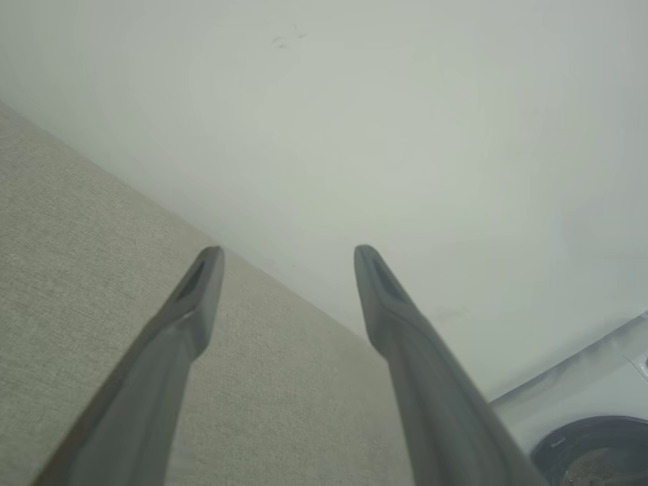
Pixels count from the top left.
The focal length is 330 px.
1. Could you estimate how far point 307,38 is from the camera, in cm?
48.2 centimeters
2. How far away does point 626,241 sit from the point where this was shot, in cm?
85.9 centimeters
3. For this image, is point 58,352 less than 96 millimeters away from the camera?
No
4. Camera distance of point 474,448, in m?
0.054 meters
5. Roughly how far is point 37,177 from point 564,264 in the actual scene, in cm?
106.0 centimeters
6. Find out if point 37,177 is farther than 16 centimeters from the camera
Yes
